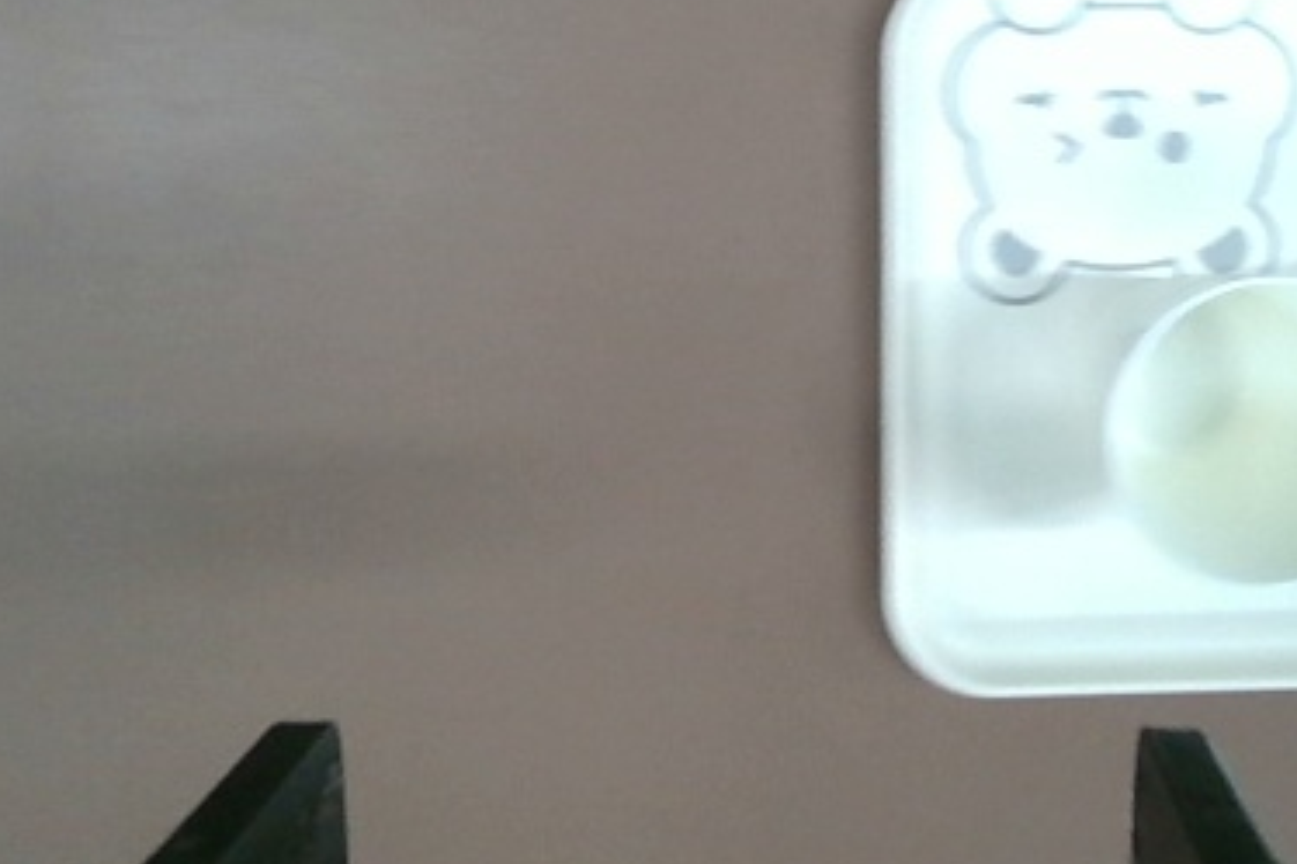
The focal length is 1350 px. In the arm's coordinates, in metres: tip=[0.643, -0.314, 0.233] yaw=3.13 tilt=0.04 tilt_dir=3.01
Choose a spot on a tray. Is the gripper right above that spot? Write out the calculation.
Tray: at (986, 556)
Where the gripper would land: (760, 427)
Gap right in the picture ≈ 0.066 m
Gap up in the picture ≈ -0.041 m
Picture right, in the arm's axes = (cos(yaw), sin(yaw)) = (cos(3.13), sin(3.13)) = (-1.000, 0.012)
Picture up, in the arm's axes = (-sin(yaw), cos(yaw)) = (-0.012, -1.000)
Move = gap right × picture right + gap up × picture up = 0.066 × (-1.000, 0.012) + (-0.041) × (-0.012, -1.000) = (-0.066, 0.042) m
New position = tip + move = (0.643, -0.314) + (-0.066, 0.042) = (0.577, -0.272) m
Distance to move = √((-0.066)² + 0.042²) = 0.078 m
Lined up (within 0.02 m)? 0.078 ≥ 0.02, so no
